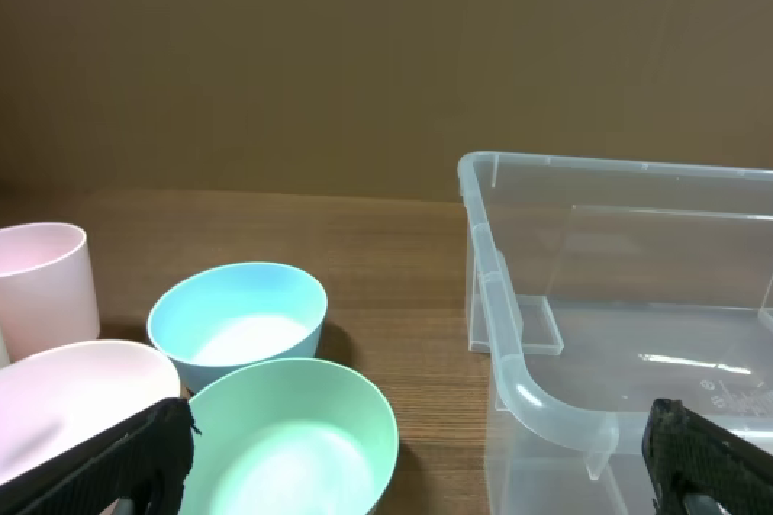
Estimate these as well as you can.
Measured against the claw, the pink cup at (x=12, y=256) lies left.
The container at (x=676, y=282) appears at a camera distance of forty-two centimetres.
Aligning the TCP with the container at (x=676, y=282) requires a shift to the right.
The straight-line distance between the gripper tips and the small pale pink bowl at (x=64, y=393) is thirty centimetres.
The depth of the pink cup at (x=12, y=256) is thirty-three centimetres.
